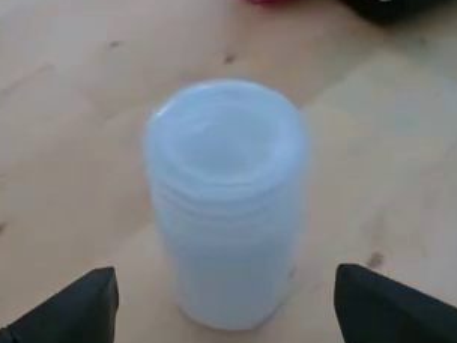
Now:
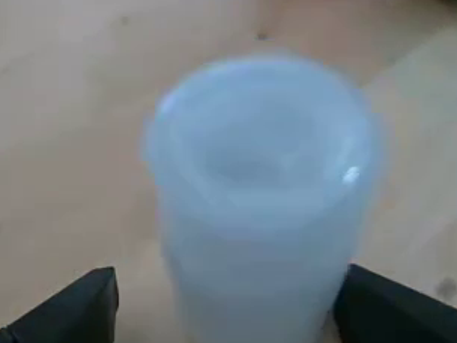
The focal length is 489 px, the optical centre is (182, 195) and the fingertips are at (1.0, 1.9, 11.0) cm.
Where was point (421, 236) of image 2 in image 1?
[358, 221]
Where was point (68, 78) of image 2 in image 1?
[63, 98]
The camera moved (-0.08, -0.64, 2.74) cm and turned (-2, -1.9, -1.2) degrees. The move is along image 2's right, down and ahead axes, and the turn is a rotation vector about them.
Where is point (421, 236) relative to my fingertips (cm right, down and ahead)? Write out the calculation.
In image 1: (358, 221)
Lens distortion: small
With the camera's turn undone = (358, 221) rotated by (2, 1.9, 1.2) degrees = (376, 208)
Parallax in x = 376 - 421 = -45 px
Pixels from centre = 376 - 182 = 194 px
Depth = (focal length × move right - pixels from centre × move ahead) / parallax = (489 × (-0.08) - 194 × 2.74) / (-45) = (-39.12 - 531.56) / (-45) = -570.68 / (-45) = 12.7 cm
Right of the camera = (x - centre x) × depth / focal length = (421 - 182) × 12.7 / 489 = 6.2 cm
Down from the camera = (y - centre y) × depth / focal length = (236 - 195) × 12.7 / 489 = 1.1 cm
Offset = (right, down, depth) - fingertips = (6.2, 1.1, 12.7) - (1.0, 1.9, 11.0) = (5.2, -0.8, 1.7) cm
Is that point where the fingertips would close? no
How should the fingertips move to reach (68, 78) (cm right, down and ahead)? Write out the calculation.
In image 1: (63, 98)
Lens distortion: small, but there's too little parallax to triangulate reliably
Depth by eye ≈ 16.8 cm
Right of the camera = (x - centre x) × depth / focal length = (68 - 182) × 16.8 / 489 = -3.9 cm
Down from the camera = (y - centre y) × depth / focal length = (78 - 195) × 16.8 / 489 = -4.0 cm
Offset = (right, down, depth) - fingertips = (-3.9, -4.0, 16.8) - (1.0, 1.9, 11.0) = (-4.9, -5.9, 5.8) cm
Is that point where the fingertips would close? no
